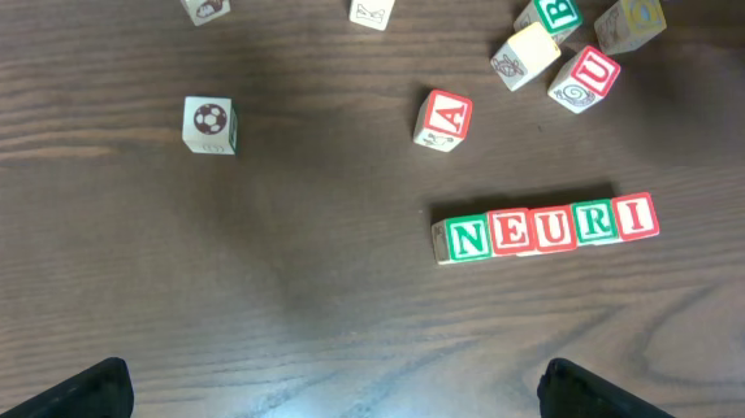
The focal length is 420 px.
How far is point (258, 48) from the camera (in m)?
0.32
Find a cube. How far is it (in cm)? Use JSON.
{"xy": [529, 51], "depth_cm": 29.8}
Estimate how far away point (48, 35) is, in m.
0.31
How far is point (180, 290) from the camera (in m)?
0.29
